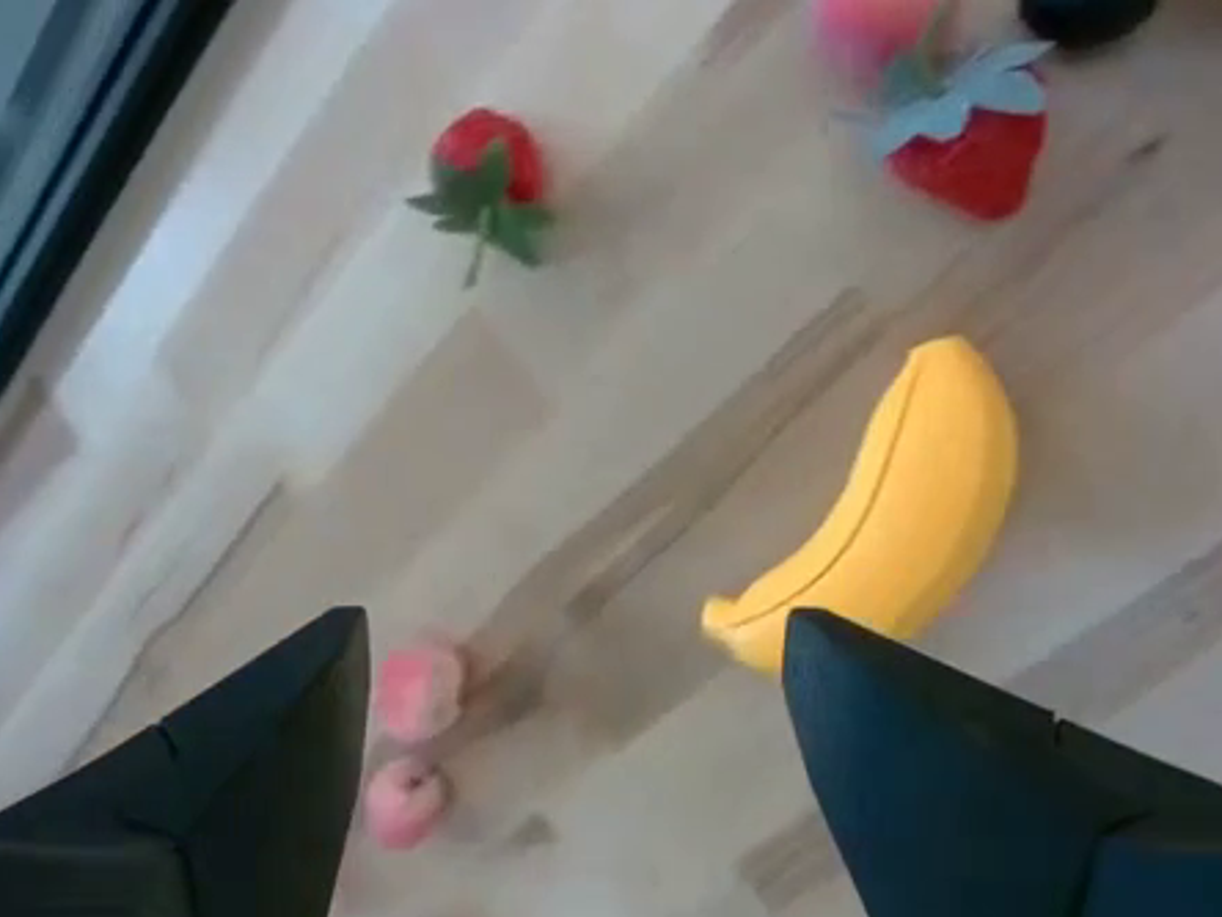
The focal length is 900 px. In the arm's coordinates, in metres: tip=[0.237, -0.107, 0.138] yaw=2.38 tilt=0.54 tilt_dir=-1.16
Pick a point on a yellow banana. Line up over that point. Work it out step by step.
Yellow banana: at (893, 538)
Spot straight below the gripper: (829, 487)
Gap right in the image ≈ 0.020 m
Gap up in the image ≈ -0.006 m
Image right, in the arm's axes = (cos(yaw), sin(yaw)) = (cos(2.38), sin(2.38)) = (-0.724, 0.690)
Image up, in the arm's axes = (-sin(yaw), cos(yaw)) = (-0.690, -0.724)
Move = gap right * image right + gap up * image up = 0.020 * (-0.724, 0.690) + (-0.006) * (-0.690, -0.724) = (-0.010, 0.018) m
Target = tip + move = (0.237, -0.107) + (-0.010, 0.018) = (0.227, -0.089) m
Distance to move = sqrt((-0.010)^2 + 0.018^2) = 0.021 m
Already lined up (within 0.02 m)? 0.021 >= 0.02, so no
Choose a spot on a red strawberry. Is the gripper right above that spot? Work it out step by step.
Red strawberry: at (970, 144)
Spot straight below the gripper: (829, 487)
Gap right in the image ≈ 0.029 m
Gap up in the image ≈ 0.079 m
Image right, in the arm's axes = (cos(yaw), sin(yaw)) = (cos(2.38), sin(2.38)) = (-0.724, 0.690)
Image up, in the arm's axes = (-sin(yaw), cos(yaw)) = (-0.690, -0.724)
Move = gap right * image right + gap up * image up = 0.029 * (-0.724, 0.690) + 0.079 * (-0.690, -0.724) = (-0.076, -0.037) m
Target = tip + move = (0.237, -0.107) + (-0.076, -0.037) = (0.161, -0.144) m
Distance to move = sqrt((-0.076)^2 + (-0.037)^2) = 0.085 m
Lined up (within 0.02 m)? 0.085 >= 0.02, so no
